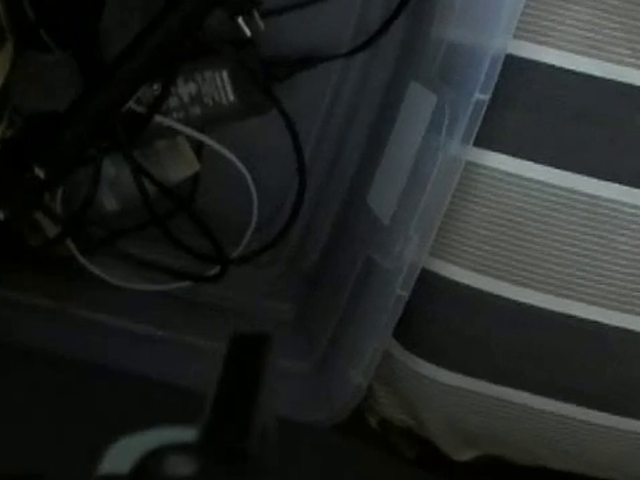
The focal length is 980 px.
<question>is the camera less than 40 centimetres away from the surface at (423,402)
Answer yes or no.</question>
<answer>No</answer>
<question>Work out how far the surface at (322,325) is from the camera's viewpoint. Answer in a sentence.</question>
<answer>From where the picture was taken, the surface at (322,325) is about 76.2 centimetres away.</answer>
<question>Report the point-to-point distance between the surface at (322,325) and the surface at (414,240). Answer in a sentence.</question>
<answer>The straight-line distance between the surface at (322,325) and the surface at (414,240) is 11.7 centimetres.</answer>
<question>Work out how far the surface at (88,218) is from the surface at (423,402). Reply in plain English.</question>
<answer>Straight-line distance, the surface at (88,218) to the surface at (423,402): 29.2 centimetres.</answer>
